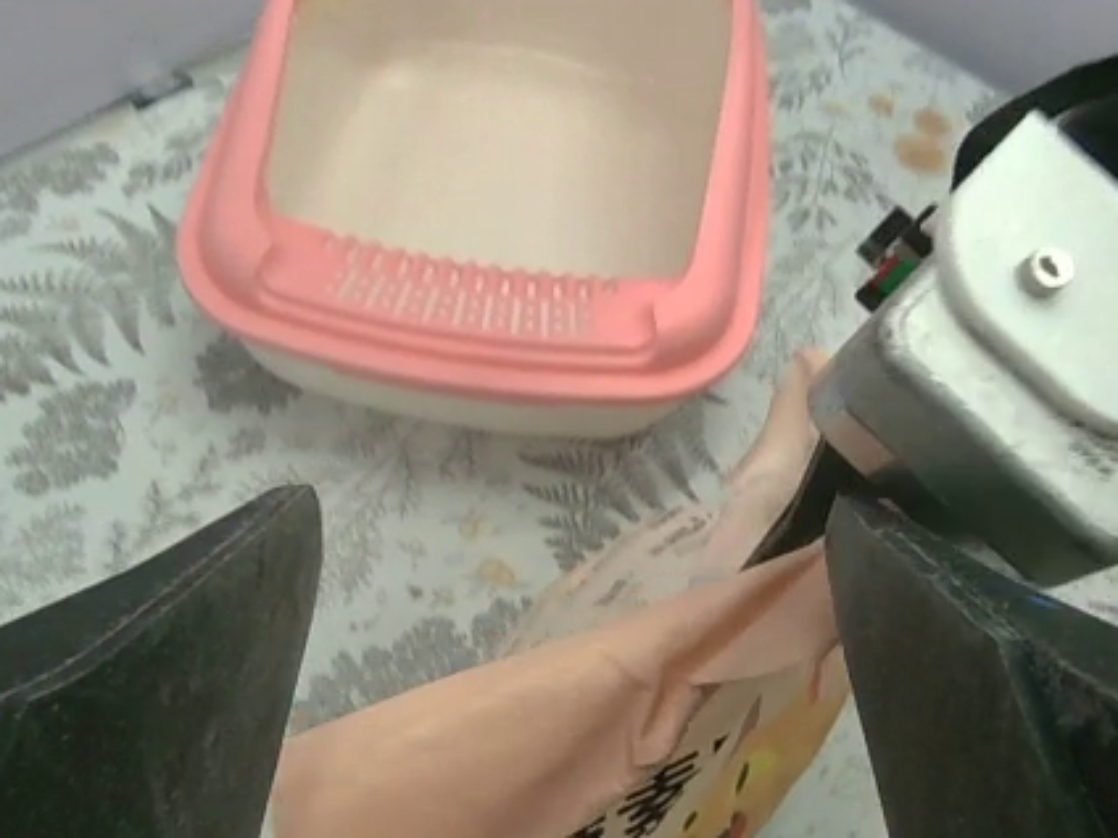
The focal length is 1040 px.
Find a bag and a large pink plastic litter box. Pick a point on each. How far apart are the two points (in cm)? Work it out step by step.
Bag: at (502, 834), depth ≈ 17.8 cm
Large pink plastic litter box: at (478, 212), depth ≈ 62.8 cm
Gap in the image plane ≈ 19.3 cm
Depth gap = 62.8 - 17.8 = 45.0 cm
Total distance = √(gap in the image plane² + depth gap²) = √(19.3² + 45.0²) = 49.0 cm
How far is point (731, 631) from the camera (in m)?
0.182
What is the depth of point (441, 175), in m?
0.643
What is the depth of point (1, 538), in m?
0.470
